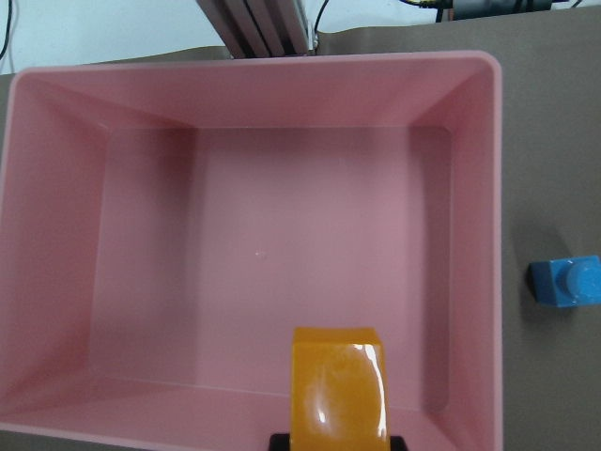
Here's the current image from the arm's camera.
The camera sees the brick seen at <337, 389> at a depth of 6 inches.
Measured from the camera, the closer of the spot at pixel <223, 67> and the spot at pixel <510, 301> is the spot at pixel <223, 67>.
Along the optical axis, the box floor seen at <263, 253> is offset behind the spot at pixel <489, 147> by 4 inches.
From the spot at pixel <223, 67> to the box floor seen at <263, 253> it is 6 inches.
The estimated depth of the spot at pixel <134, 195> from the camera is 15 inches.
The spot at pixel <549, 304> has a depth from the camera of 13 inches.
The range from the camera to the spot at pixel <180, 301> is 14 inches.
